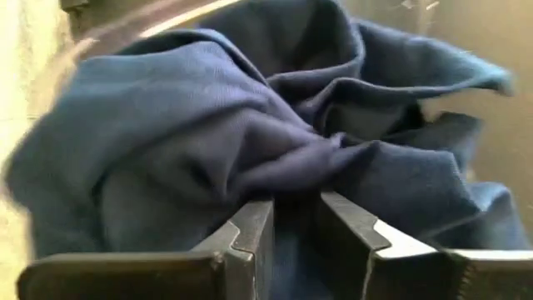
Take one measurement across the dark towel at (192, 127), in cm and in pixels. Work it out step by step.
Real size ≈ 17.1 cm
Endpoints: (32, 130), (478, 123)
Apparent size = √((478 - 32)² + (130 - 123)²) = 446 px
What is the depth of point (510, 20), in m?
0.201
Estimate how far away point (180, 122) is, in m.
0.081
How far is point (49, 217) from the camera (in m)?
0.096
